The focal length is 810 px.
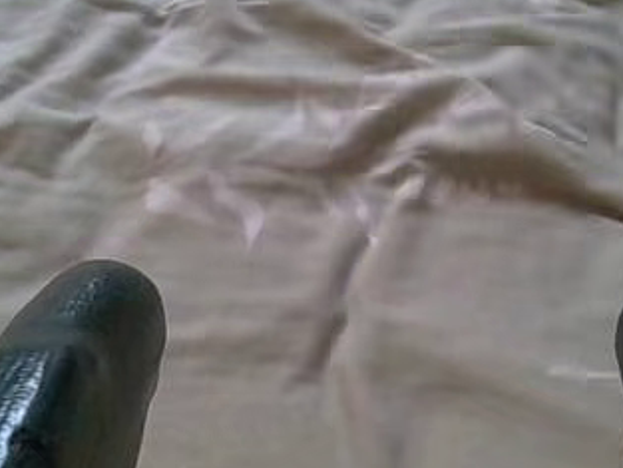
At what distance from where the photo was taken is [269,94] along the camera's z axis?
451mm

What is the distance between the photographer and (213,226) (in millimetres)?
397

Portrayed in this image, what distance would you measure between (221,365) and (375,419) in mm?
71

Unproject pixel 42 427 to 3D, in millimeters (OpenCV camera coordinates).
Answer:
(-22, 16, 66)

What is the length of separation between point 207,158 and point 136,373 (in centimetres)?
33.6

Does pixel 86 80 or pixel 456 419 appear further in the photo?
pixel 86 80

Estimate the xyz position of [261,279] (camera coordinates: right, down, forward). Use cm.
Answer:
(-2.4, 2.2, 37.7)

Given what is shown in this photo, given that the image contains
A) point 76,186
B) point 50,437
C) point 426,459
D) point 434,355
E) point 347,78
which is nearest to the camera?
point 50,437

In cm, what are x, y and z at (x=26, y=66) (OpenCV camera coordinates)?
(-16.6, -9.7, 47.0)

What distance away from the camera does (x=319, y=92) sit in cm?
45.0

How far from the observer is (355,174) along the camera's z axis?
1.359ft

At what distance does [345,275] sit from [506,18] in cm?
22.0

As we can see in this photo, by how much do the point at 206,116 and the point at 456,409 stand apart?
0.697 feet

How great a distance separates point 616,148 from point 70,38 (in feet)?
1.058

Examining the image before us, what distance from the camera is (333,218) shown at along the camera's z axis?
39.8 centimetres

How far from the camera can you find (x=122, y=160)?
42.4 centimetres

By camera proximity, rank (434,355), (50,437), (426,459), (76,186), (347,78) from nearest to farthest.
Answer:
(50,437)
(426,459)
(434,355)
(76,186)
(347,78)

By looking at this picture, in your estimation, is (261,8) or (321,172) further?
(261,8)

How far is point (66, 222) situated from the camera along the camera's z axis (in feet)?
1.316

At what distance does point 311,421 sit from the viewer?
1.093 ft

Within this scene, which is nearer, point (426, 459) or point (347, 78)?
point (426, 459)

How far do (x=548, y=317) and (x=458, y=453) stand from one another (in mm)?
79

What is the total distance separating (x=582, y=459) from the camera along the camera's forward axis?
1.036 feet
